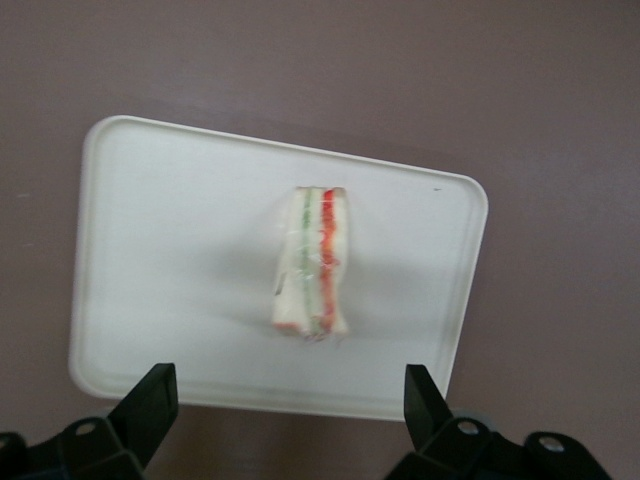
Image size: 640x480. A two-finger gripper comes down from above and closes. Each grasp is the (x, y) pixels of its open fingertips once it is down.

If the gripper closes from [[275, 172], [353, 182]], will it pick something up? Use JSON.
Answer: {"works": false, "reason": "misses"}

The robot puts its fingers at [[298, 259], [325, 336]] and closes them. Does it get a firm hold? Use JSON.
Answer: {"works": false, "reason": "slips"}

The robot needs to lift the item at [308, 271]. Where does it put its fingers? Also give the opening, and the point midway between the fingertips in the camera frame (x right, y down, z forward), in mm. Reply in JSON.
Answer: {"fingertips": [[271, 285], [351, 311]], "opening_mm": 80, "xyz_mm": [-10, 50, 364]}

